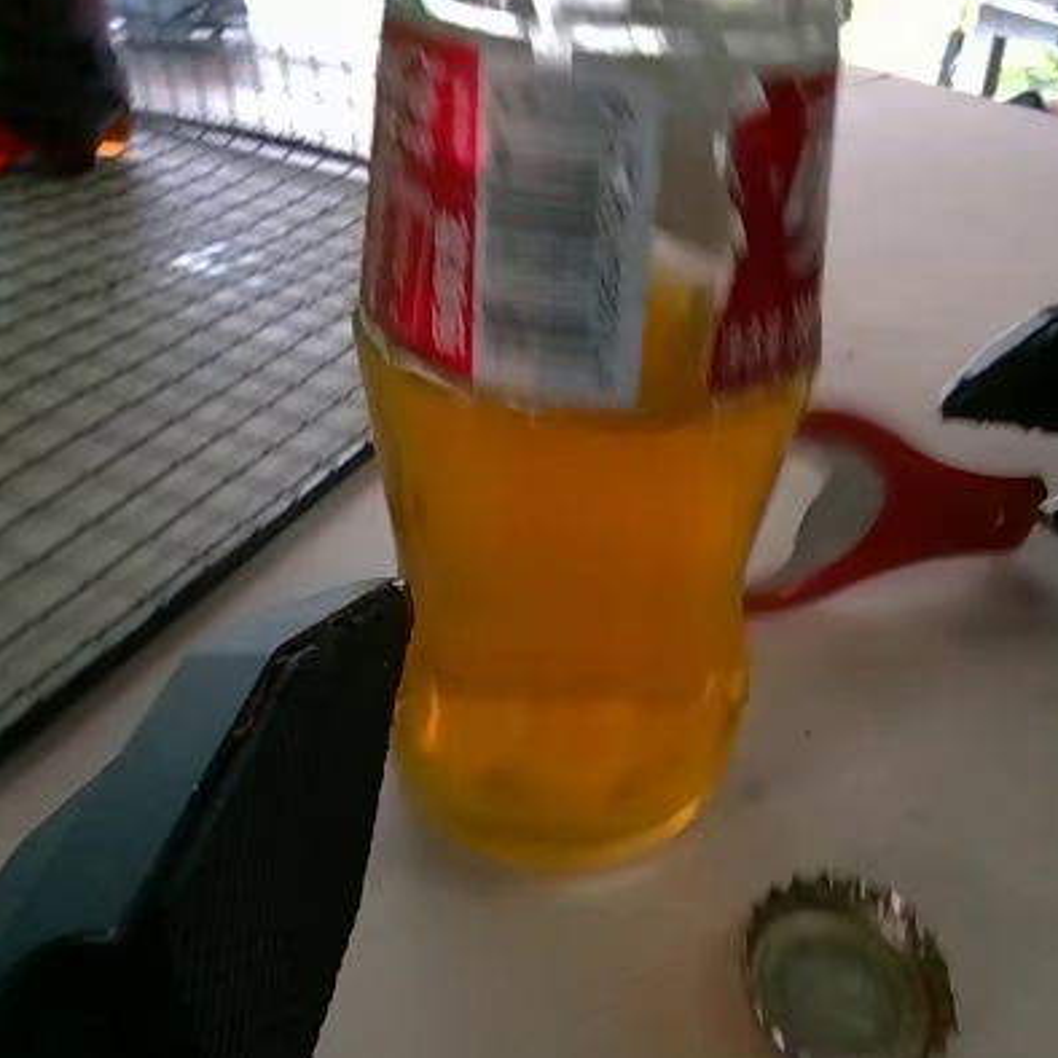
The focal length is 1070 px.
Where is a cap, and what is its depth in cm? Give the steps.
Location: (844, 978)
Edge pixels: (750, 1002), (945, 963)
Apparent size = √((945 − 750)² + (1002 − 963)²) = 199 px
Real size ≈ 2.8 cm
Depth = focal length × real size / apparent size = 1070 × 2.8 / 199 = 15.1 cm
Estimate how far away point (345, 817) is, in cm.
7.7
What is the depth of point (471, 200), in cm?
11.4
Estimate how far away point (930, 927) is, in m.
0.152
